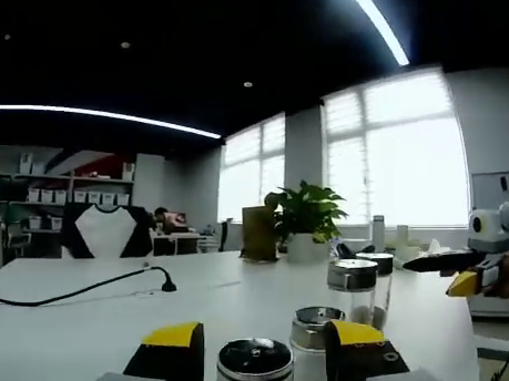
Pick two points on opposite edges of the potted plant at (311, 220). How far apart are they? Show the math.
Actual span ≈ 30.8 cm
Edges: (299, 187), (323, 252)
Span in pixels = √((323 − 299)² + (252 − 187)²) = 69 px
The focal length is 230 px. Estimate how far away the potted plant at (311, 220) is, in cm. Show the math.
Distance from the camera = focal length × actual span / span in pixels = 230 × 30.8 / 69 = 102.7 cm
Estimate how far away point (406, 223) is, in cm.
205.2
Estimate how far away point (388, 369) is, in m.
0.061
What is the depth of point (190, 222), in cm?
508.7
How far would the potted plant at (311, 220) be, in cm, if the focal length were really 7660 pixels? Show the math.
Distance from the camera = focal length × actual span / span in pixels = 7660 × 30.8 / 69 = 3419.2 cm
